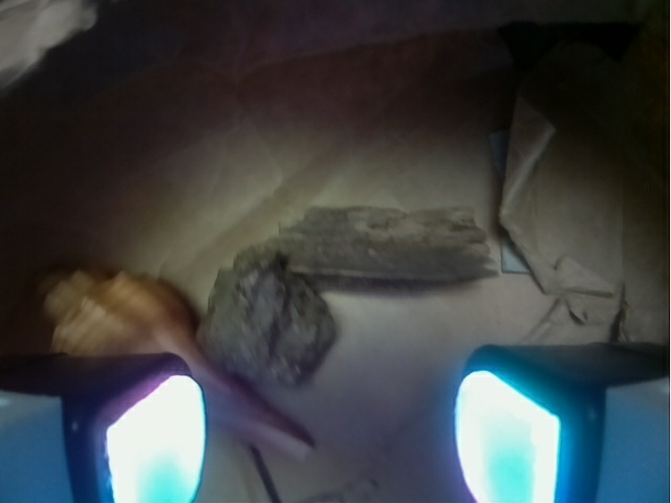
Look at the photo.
How far is point 277,310 located from point 467,324?
(a) 2.3 in
(b) 0.7 in
(c) 1.3 in
a
What distance separates point 164,287 from point 152,216?
(a) 1.4 in
(b) 0.8 in
b
So how far is point 404,66 from point 210,376?
(a) 2.2 in
(b) 4.3 in
(c) 3.0 in
b
